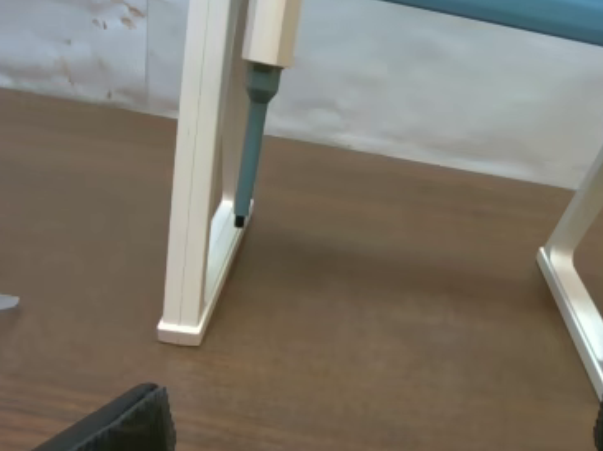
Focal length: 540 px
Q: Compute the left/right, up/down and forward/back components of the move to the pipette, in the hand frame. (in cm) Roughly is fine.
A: 6 cm left, then 4 cm up, then 20 cm forward
